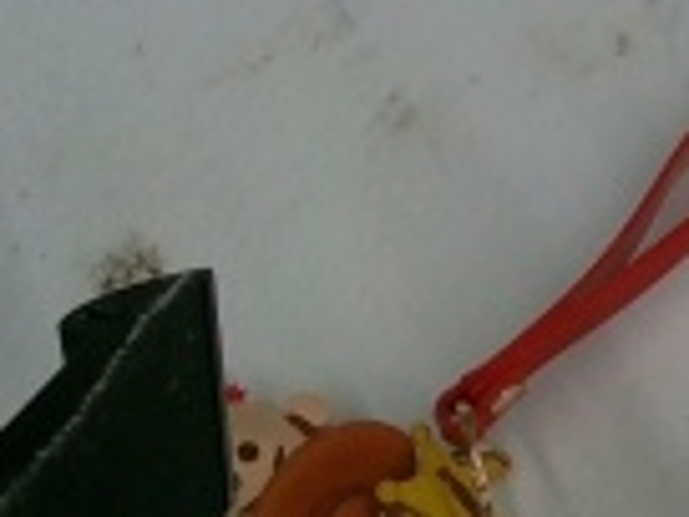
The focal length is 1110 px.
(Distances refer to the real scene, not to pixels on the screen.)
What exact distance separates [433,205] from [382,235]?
0.043ft

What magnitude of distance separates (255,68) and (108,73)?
0.131ft

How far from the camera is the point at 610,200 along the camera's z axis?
0.234 meters

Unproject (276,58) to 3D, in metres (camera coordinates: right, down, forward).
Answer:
(-0.016, -0.049, 0.279)

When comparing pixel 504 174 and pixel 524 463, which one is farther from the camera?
pixel 504 174

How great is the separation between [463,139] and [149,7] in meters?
0.098

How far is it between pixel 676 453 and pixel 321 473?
0.069 metres

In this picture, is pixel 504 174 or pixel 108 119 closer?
pixel 504 174

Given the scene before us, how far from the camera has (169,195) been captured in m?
0.270

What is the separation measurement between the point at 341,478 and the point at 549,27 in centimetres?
12.3

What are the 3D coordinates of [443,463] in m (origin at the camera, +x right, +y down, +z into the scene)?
(0.019, 0.038, 0.202)

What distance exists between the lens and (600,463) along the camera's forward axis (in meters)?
0.210

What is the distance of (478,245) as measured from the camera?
9.41 inches

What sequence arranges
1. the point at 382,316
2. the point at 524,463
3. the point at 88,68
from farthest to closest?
1. the point at 88,68
2. the point at 382,316
3. the point at 524,463

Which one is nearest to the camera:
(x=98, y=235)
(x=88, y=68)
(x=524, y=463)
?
(x=524, y=463)

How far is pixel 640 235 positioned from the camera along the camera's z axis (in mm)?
223

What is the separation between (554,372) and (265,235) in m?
0.075

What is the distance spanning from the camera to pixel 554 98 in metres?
0.250

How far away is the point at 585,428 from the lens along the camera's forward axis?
8.41 inches

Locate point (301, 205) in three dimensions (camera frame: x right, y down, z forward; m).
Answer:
(-0.009, -0.012, 0.258)

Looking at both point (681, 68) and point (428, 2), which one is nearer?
point (681, 68)

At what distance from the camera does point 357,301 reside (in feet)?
0.795

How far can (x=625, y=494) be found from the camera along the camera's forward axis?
0.206 metres
